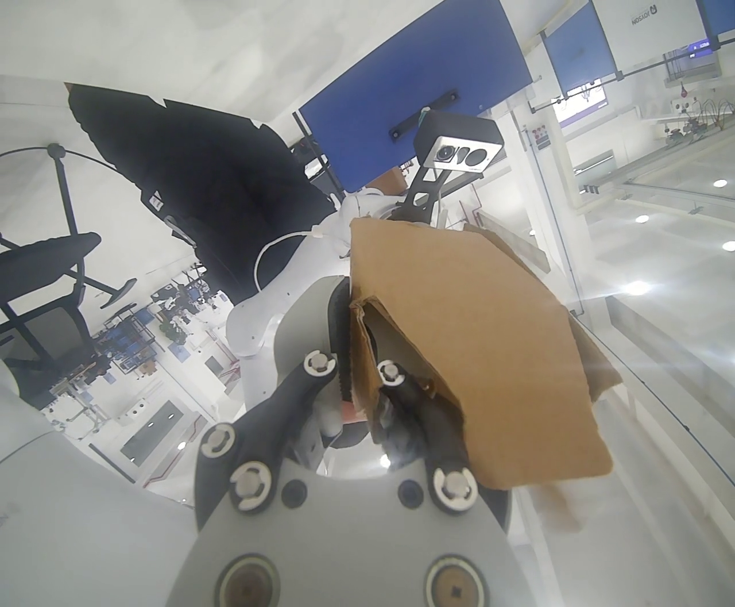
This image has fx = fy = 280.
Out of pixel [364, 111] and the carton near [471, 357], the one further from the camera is pixel [364, 111].
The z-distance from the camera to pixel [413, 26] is 17.3 inches.
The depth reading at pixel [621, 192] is 178.2 inches.
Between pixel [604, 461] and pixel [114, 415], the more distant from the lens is pixel [114, 415].
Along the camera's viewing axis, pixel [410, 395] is 3.3 inches out.
